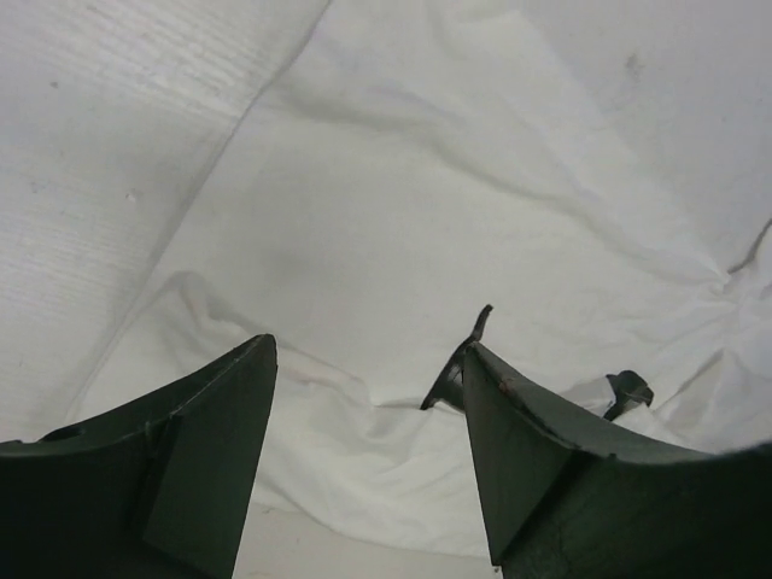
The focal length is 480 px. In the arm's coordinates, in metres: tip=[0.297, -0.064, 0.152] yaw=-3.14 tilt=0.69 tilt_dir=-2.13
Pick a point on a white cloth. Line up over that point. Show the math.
White cloth: at (425, 174)
Spot straight below the gripper: (282, 254)
Offset right in the image ≈ 0.088 m
Offset up in the image ≈ 0.043 m
Image right, in the arm's axes = (cos(yaw), sin(yaw)) = (cos(-3.14), sin(-3.14)) = (-1.000, -0.002)
Image up, in the arm's axes = (-sin(yaw), cos(yaw)) = (0.002, -1.000)
Move = offset right * image right + offset up * image up = 0.088 * (-1.000, -0.002) + 0.043 * (0.002, -1.000) = (-0.088, -0.043) m
Goal = tip + move = (0.297, -0.064) + (-0.088, -0.043) = (0.209, -0.107) m
Length of the move = sqrt((-0.088)^2 + (-0.043)^2) = 0.098 m
Lined up before the move (within 0.02 m)? 0.098 >= 0.02, so no
